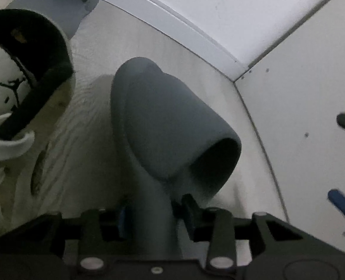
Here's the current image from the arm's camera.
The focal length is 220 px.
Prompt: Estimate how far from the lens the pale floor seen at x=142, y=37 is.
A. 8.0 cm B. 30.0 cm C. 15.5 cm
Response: B

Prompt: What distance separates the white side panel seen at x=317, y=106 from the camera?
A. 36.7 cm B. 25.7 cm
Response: A

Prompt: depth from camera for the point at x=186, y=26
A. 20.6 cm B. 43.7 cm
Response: B

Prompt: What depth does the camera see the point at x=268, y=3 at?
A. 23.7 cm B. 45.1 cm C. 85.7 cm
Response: B

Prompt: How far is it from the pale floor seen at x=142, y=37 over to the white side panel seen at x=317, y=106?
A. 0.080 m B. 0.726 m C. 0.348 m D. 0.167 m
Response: C

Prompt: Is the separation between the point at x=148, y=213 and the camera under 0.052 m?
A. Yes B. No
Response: B

